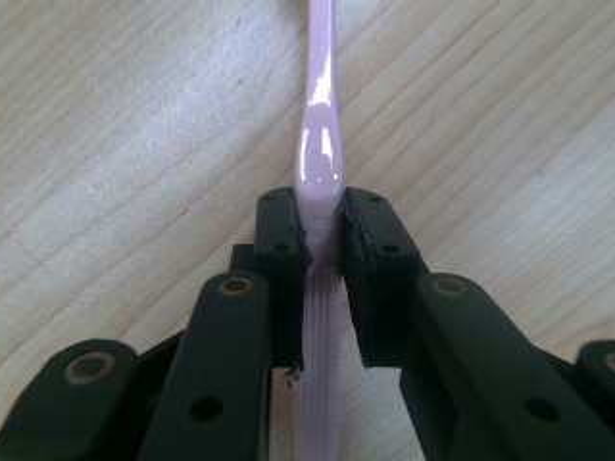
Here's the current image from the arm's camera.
How far off is the toothbrush located at (318, 116) from whoever took this picture in metres? Use a full sentence. -> The distance between the lens and the toothbrush located at (318, 116) is 0.100 meters.
Say which is nearer to the lens: the spot at pixel (487, 35) or the spot at pixel (391, 212). Use a full sentence. -> Between the spot at pixel (487, 35) and the spot at pixel (391, 212), the one more in the foreground is the spot at pixel (391, 212).
Let me know the depth of the spot at pixel (483, 181). (Unit: metres) Use a full sentence. -> The z-distance from the camera to the spot at pixel (483, 181) is 0.127 meters.
What distance is the spot at pixel (225, 35) from the camera at in metres? Use a full sentence. -> In this image, the depth of the spot at pixel (225, 35) is roughly 0.112 meters.
Work out how far the spot at pixel (333, 296) is from the toothbrush located at (318, 116). (Unit: metres) Use a full sentence. -> A string stretched from the spot at pixel (333, 296) to the toothbrush located at (318, 116) would measure 0.044 meters.
Of the spot at pixel (300, 233) and the spot at pixel (198, 279), which one is farther from the camera? Use a full sentence. -> Measured from the camera, the farther of the spot at pixel (198, 279) and the spot at pixel (300, 233) is the spot at pixel (198, 279).
What is the distance between the camera and the spot at pixel (333, 296) in metres? Use a full sentence. -> The depth of the spot at pixel (333, 296) is 0.103 meters.
